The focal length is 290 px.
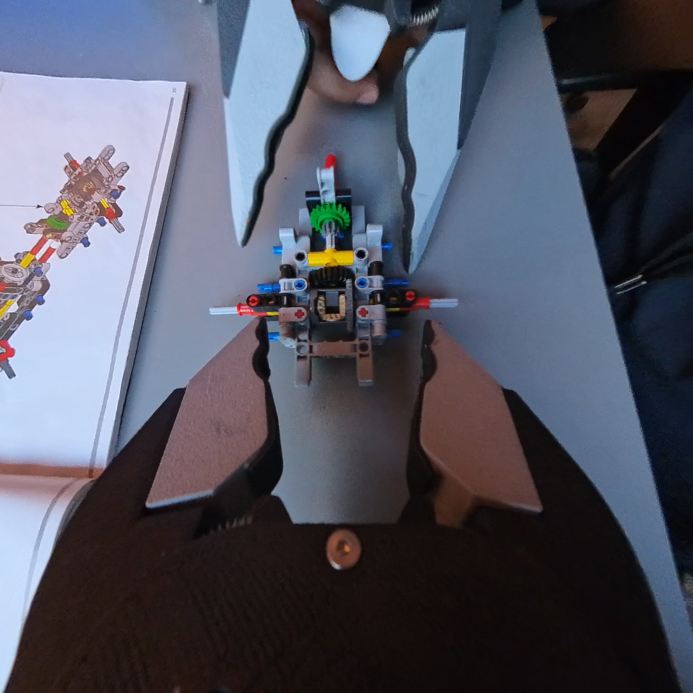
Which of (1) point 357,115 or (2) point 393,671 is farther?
(1) point 357,115

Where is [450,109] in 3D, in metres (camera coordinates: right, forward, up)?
(0.047, 0.130, 0.106)

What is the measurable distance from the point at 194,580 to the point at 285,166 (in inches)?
8.61

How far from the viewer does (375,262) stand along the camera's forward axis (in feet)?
0.513

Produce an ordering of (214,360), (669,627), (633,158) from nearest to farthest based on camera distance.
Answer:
(214,360) → (669,627) → (633,158)

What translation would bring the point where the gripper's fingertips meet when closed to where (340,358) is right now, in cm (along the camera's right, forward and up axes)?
(-0.3, 1.6, -2.2)

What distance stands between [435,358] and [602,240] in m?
0.233

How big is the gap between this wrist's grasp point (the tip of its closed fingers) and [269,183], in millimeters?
114

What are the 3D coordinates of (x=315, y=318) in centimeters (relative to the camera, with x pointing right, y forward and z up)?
(-1.7, 15.6, 1.5)

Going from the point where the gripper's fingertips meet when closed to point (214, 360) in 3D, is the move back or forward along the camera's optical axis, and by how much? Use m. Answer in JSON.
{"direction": "back", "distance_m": 0.051}

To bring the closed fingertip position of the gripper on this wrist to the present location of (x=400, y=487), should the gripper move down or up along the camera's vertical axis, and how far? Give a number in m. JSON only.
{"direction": "down", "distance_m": 0.090}

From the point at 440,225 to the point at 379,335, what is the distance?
9.4 cm

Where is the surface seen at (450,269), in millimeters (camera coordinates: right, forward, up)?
(65, 182, 48)

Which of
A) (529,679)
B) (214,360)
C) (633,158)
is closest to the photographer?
(529,679)

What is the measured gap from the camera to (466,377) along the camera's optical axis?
0.094m

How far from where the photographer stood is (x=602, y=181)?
0.931 feet

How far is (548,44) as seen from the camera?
0.861 feet

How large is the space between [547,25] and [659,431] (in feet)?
1.209

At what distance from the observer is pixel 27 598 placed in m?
0.120

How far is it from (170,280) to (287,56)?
128 mm

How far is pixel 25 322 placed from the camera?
0.163m

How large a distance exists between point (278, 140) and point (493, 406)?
0.506 feet

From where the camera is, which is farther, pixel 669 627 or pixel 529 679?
pixel 669 627

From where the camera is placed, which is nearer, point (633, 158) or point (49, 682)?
point (49, 682)

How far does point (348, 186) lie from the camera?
0.193 meters

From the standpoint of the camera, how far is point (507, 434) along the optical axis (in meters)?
0.075

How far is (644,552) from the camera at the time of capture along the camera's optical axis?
0.149m
